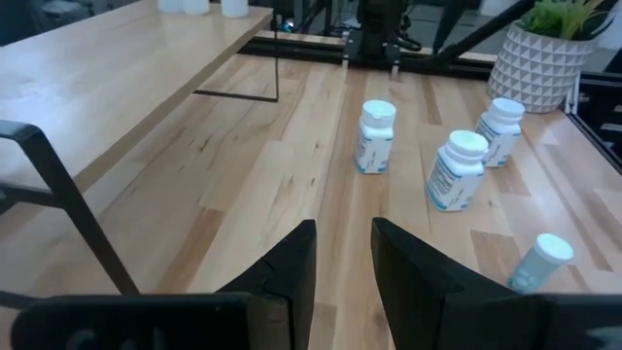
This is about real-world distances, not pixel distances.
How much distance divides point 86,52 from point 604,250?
55.7 cm

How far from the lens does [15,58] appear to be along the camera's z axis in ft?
0.898

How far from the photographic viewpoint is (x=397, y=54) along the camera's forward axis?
2.231 ft

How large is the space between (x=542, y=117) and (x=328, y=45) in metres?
0.470

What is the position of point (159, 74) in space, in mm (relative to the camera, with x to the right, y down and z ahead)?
(-129, -88, 263)

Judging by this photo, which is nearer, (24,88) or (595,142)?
(24,88)

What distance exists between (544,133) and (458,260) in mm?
348

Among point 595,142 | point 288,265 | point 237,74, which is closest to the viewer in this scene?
point 288,265

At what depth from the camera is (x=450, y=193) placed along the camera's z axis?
345 mm

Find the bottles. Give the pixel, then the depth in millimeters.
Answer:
(376,135), 372 millimeters

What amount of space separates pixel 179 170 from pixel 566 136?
0.597 m

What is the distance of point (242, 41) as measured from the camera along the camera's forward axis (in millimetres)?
360

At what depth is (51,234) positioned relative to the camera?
0.314 m

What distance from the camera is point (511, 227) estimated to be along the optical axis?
1.148ft

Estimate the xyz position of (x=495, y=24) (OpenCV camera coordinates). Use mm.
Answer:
(352, -299, 605)

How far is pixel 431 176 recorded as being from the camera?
0.375 meters

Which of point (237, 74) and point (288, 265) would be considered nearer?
point (288, 265)

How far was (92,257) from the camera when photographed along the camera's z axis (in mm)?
296
